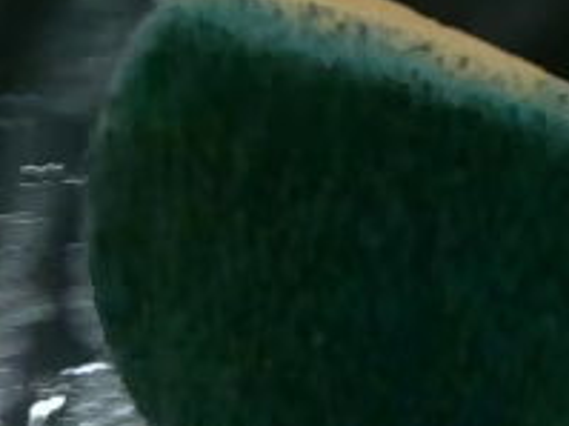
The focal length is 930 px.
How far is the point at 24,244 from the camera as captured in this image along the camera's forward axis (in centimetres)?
17.4

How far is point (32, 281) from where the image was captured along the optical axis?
6.93 inches

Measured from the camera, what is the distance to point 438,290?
2.71 inches

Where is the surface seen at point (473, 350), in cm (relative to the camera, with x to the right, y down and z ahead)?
(1.4, 1.0, 6.9)

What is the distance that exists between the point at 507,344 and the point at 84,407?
0.128 meters

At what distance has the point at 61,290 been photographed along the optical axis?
6.95 inches

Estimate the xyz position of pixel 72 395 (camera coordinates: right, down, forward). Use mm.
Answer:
(-40, 35, 180)

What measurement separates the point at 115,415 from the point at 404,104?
12.8 cm

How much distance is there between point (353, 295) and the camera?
0.069 m

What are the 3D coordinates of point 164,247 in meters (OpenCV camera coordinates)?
(-0.009, 0.003, 0.074)

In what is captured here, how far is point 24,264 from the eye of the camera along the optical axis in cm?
17.5

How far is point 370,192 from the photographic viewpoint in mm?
69

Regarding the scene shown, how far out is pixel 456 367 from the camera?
0.069 m

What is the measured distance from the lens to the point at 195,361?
0.073m
